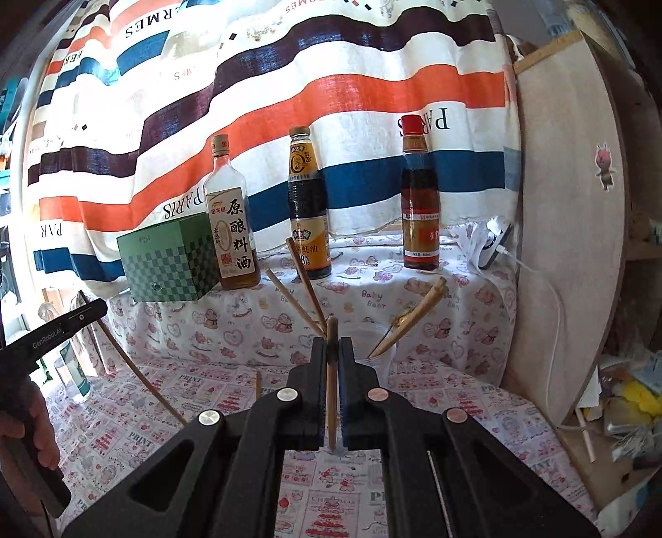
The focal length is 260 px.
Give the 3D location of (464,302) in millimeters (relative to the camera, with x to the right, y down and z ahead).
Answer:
(208, 37, 357)

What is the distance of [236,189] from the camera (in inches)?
14.02

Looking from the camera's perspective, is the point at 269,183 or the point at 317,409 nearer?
the point at 317,409

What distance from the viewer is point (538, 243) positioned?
277 mm

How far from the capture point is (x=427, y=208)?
1.201ft

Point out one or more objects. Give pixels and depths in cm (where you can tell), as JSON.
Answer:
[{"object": "translucent cup", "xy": [378, 364]}, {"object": "spoon", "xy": [413, 318], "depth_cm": 23.0}, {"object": "cloth", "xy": [165, 414], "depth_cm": 29.9}]

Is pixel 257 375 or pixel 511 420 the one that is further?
pixel 257 375

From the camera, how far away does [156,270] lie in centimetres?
36.0

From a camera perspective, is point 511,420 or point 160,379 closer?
point 511,420

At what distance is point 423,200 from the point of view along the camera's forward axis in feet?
1.200

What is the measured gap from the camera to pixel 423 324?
38.9cm

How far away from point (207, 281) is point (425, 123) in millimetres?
455

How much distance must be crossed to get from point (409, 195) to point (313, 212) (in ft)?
0.509

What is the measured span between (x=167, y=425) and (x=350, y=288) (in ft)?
1.180

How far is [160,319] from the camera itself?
416 mm

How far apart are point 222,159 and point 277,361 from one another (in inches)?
14.08

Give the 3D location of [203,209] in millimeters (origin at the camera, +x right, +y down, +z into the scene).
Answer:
(-251, -137, 440)

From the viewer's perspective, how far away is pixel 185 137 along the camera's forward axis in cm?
37.9
